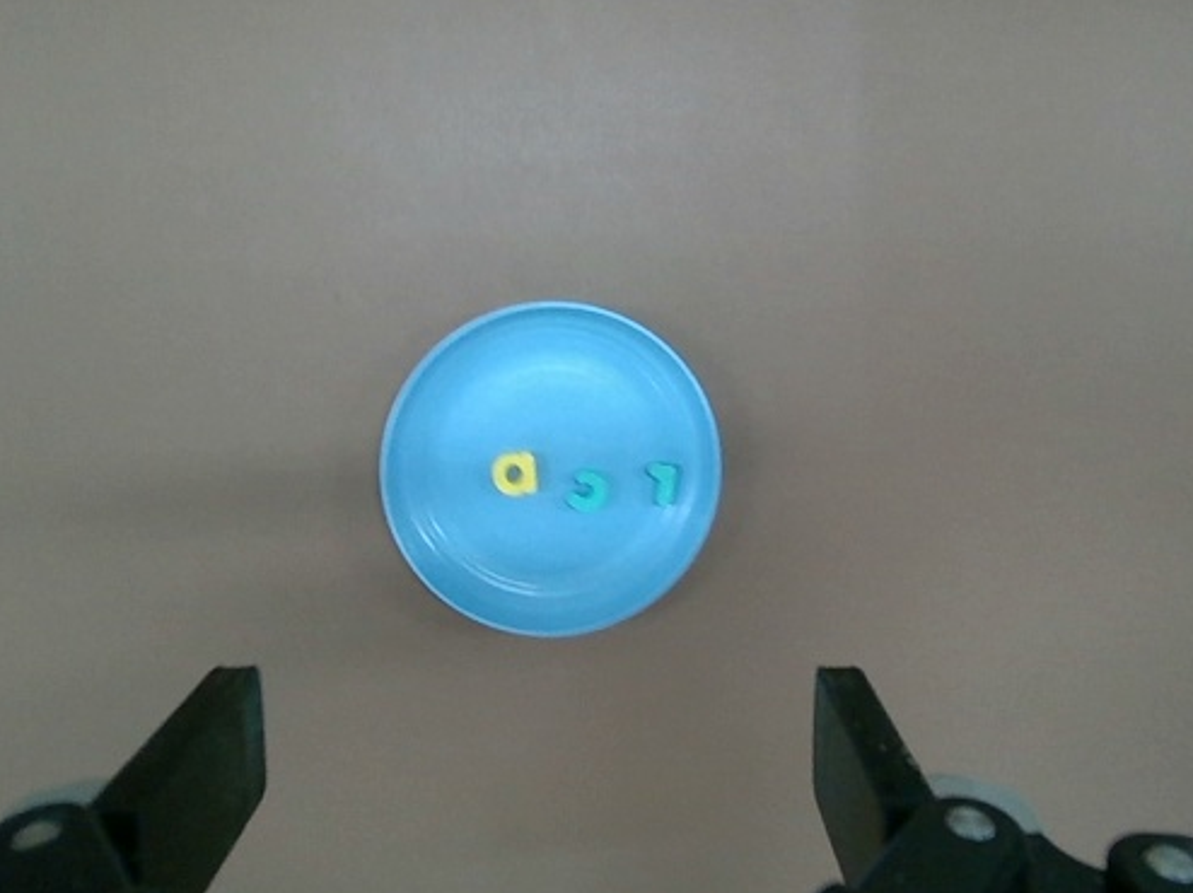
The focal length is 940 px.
In reality, the blue plate at x=554, y=452 is 20 centimetres wide.
The distance between the lens and the blue plate at x=554, y=452 is 57 centimetres.
